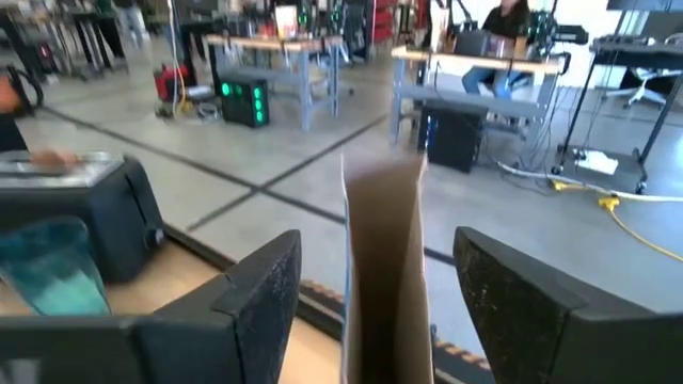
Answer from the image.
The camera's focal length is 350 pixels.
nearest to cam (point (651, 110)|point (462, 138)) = Point (462, 138)
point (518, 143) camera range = 3.3 m
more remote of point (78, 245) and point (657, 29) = Point (657, 29)
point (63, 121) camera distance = 4.1 m
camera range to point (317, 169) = 2.9 m
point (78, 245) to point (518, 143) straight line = 3.6 m
